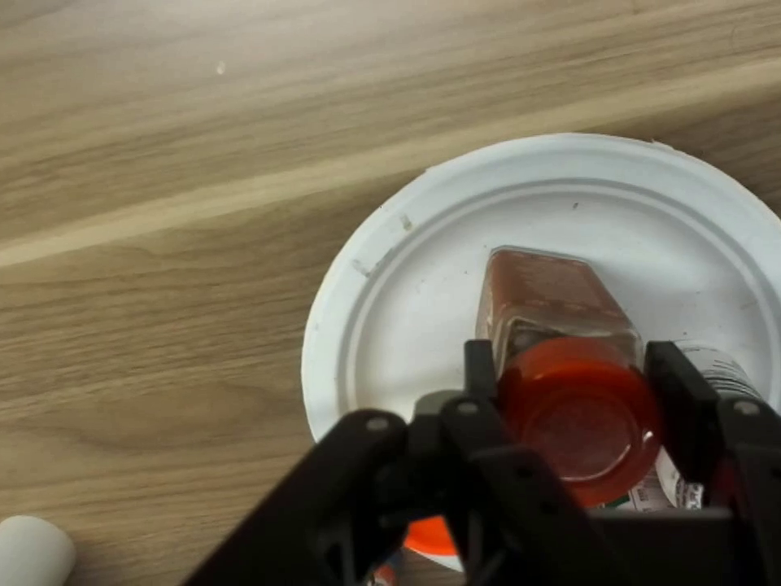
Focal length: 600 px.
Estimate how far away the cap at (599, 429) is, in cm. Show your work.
Physical size ≈ 4.4 cm
Endpoints: (528, 349), (642, 477)
Size in the image = sqrt((642 - 528)^2 + (477 - 349)^2) = 171 px
Distance from the camera = focal length * physical size / size in the image = 600 * 4.4 / 171 = 15.4 cm
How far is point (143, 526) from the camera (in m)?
0.319
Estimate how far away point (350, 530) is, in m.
0.099
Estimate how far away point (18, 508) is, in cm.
31.9
